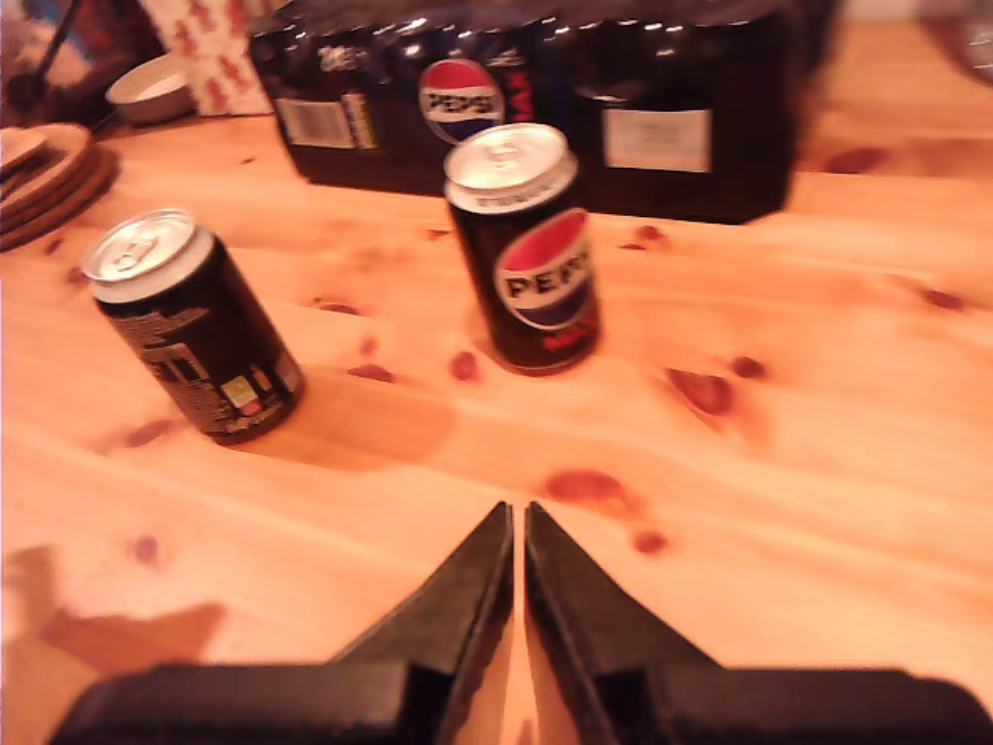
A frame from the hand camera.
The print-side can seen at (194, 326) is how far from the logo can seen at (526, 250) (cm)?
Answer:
Roughly 16.0cm.
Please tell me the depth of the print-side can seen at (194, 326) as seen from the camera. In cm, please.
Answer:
Roughly 33.1cm.
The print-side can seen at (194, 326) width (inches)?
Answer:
Roughly 2.5in.
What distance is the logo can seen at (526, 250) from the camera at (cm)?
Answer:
Roughly 31.6cm.
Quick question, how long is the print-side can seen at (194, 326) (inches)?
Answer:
Roughly 5.0in.
